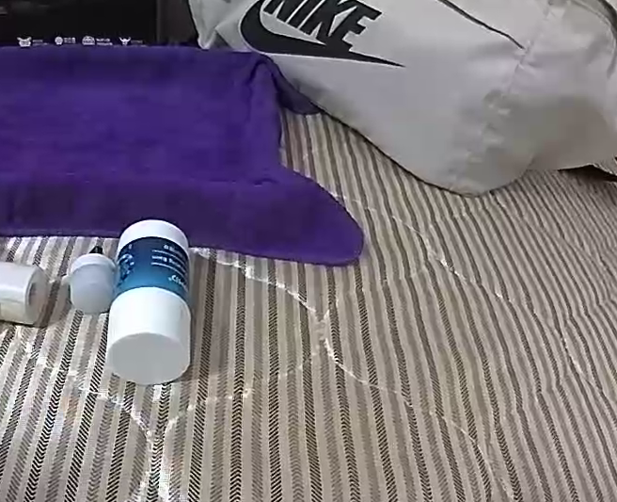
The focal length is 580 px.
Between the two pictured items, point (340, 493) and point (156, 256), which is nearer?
point (340, 493)

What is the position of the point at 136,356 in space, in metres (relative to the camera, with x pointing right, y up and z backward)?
(-0.071, -0.043, -0.228)

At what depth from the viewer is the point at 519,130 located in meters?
0.37

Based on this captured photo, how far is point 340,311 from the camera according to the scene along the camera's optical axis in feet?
0.98

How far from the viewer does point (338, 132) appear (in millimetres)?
450

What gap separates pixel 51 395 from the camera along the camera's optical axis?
0.23m

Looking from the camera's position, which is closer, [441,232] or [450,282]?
[450,282]

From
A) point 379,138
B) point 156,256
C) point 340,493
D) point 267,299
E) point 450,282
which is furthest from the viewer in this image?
point 379,138

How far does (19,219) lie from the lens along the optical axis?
292 mm

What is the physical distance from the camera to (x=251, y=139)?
36.7cm

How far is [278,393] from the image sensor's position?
251 millimetres

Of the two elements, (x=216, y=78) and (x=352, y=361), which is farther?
(x=216, y=78)

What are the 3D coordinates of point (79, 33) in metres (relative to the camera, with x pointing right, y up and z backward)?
(-0.201, 0.212, -0.487)

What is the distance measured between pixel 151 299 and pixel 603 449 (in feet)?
0.78

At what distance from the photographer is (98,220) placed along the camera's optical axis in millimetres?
300

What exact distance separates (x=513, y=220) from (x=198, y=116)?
243 millimetres

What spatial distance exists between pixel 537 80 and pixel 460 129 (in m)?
0.07

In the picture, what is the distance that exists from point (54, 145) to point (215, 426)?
0.24 metres

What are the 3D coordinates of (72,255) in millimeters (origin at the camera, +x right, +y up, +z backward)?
(-126, -1, -293)

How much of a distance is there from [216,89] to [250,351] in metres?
0.26

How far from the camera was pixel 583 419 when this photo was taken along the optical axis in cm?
27.5

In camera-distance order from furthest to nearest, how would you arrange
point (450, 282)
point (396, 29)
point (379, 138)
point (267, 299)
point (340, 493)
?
point (379, 138), point (396, 29), point (450, 282), point (267, 299), point (340, 493)

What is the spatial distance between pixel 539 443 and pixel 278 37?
1.091 feet
